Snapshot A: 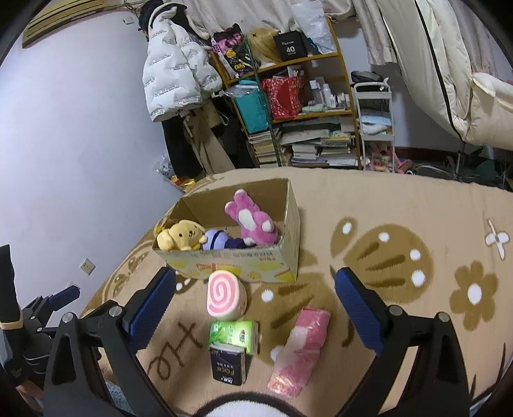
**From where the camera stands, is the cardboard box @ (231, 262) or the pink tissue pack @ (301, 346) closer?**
pink tissue pack

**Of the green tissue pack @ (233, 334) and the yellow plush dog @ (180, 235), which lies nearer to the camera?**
green tissue pack

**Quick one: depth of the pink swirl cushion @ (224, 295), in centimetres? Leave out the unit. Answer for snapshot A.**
28.1

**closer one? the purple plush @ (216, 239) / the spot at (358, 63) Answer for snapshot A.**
purple plush @ (216, 239)

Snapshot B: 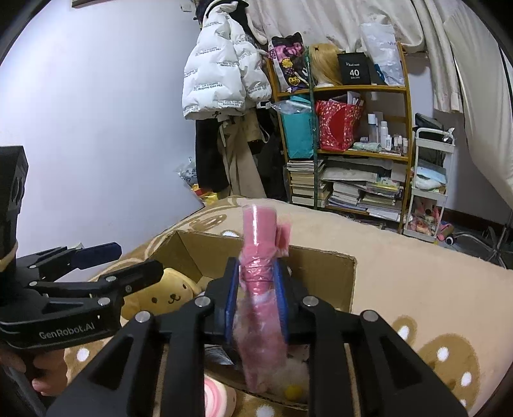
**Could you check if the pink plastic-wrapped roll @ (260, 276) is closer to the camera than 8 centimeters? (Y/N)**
N

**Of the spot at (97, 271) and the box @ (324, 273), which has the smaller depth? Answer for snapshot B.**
box @ (324, 273)

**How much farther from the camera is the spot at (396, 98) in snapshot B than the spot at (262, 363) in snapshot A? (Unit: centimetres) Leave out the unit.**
53.0

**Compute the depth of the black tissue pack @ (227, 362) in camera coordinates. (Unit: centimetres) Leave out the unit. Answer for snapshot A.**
20.9

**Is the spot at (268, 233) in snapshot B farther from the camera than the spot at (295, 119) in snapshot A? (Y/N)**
N

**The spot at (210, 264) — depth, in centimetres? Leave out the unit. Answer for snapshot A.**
31.2

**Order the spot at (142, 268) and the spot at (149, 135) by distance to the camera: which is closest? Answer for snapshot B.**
spot at (142, 268)

